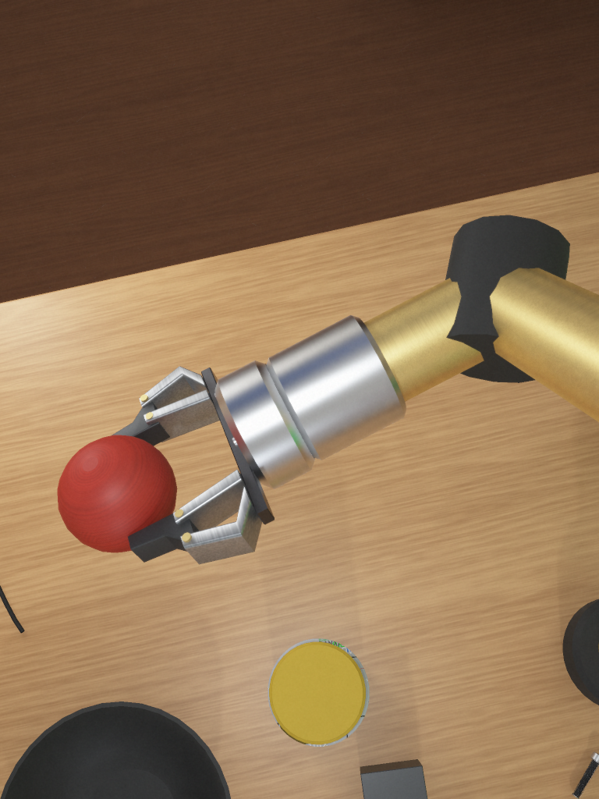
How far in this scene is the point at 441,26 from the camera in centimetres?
190.2

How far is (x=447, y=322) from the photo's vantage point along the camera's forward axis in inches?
15.77

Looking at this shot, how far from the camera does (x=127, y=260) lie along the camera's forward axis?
1.757m

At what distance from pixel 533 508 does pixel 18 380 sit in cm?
43.8

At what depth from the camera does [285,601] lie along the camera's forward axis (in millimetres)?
622

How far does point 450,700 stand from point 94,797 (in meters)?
0.266

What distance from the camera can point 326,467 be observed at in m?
0.653

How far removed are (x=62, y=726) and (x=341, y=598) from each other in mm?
217

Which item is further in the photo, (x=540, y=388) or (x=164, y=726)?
(x=540, y=388)

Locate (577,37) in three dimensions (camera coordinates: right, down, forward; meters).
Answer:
(0.640, -0.834, 1.869)

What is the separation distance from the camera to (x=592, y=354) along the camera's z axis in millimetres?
322

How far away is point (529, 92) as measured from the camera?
1.830 metres

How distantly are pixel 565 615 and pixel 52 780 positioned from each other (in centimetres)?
39.0

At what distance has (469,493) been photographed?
640mm

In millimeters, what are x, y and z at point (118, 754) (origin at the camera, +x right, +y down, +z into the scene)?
(-131, 258, 589)

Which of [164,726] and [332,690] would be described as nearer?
[332,690]

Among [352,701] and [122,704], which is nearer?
[352,701]

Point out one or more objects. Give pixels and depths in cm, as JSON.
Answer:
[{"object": "jar", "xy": [318, 692], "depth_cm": 51.0}]
